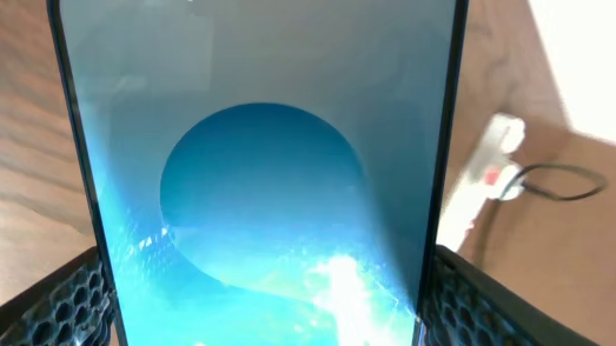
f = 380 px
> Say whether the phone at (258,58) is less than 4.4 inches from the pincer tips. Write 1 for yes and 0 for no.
1
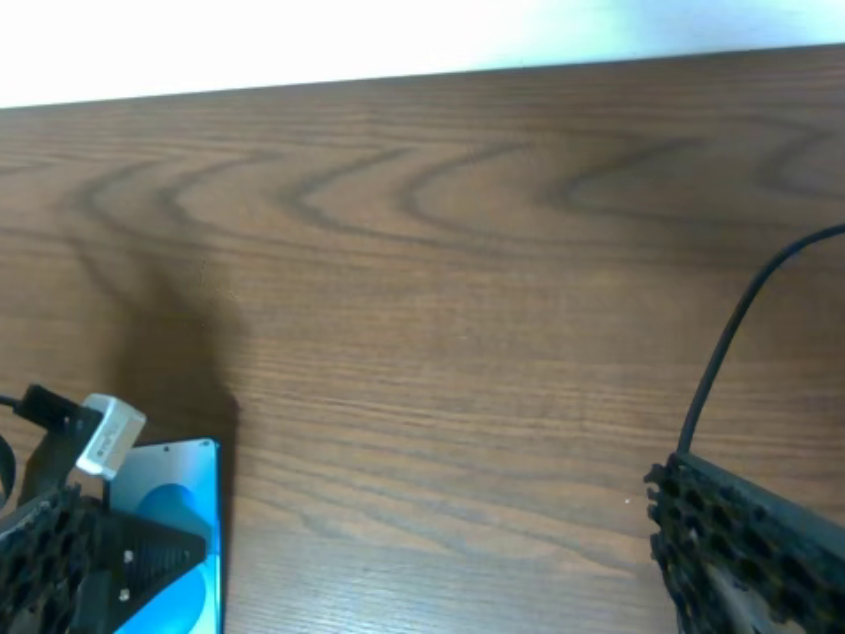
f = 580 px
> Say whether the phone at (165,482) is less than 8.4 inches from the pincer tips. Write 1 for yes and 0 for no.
0
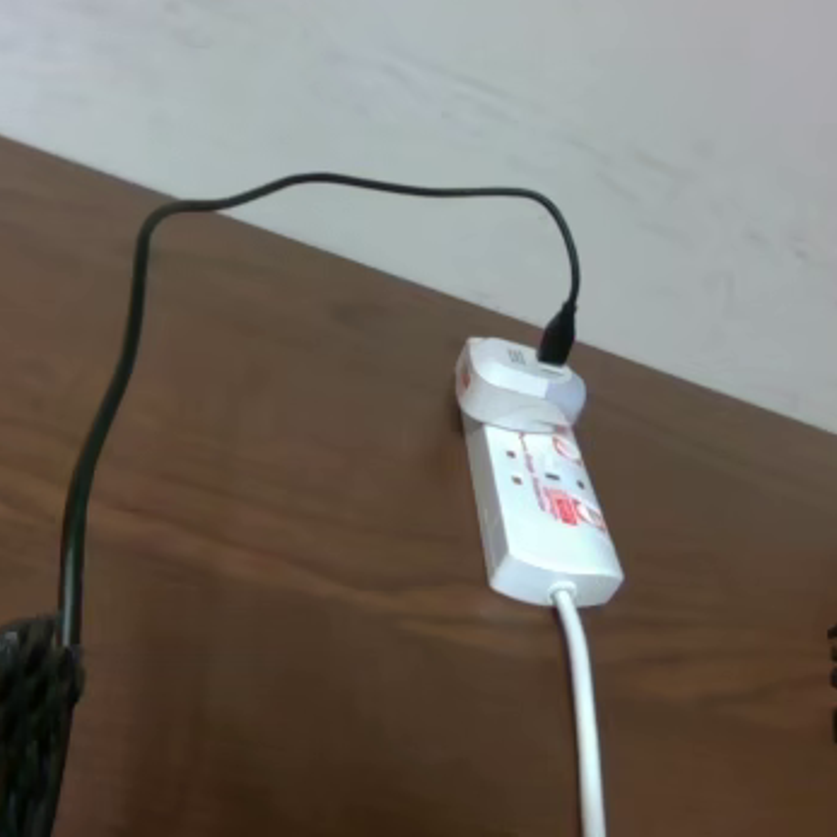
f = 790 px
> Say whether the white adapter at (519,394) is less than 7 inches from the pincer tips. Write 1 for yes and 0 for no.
0
